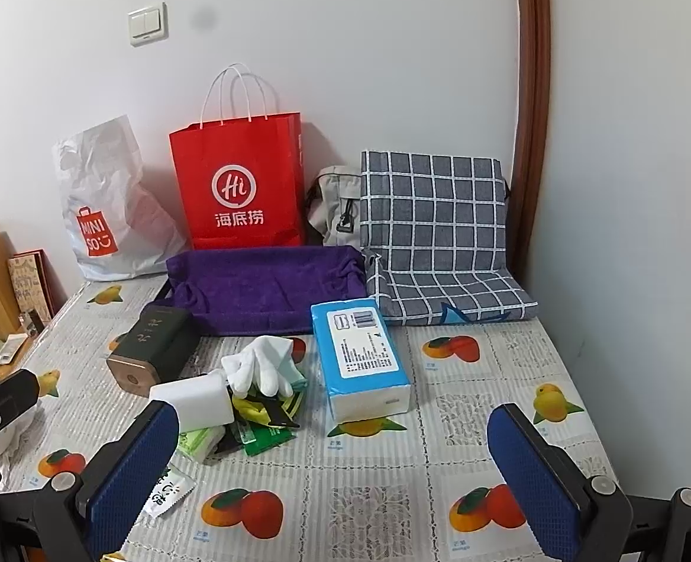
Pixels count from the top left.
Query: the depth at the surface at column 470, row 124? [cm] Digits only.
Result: 70.9
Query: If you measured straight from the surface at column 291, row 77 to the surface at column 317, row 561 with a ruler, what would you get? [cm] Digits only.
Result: 77.3
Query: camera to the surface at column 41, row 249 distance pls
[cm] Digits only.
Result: 78.7
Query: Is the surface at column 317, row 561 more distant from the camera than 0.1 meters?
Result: Yes
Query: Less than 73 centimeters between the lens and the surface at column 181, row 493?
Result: Yes
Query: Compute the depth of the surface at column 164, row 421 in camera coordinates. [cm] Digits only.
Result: 9.3
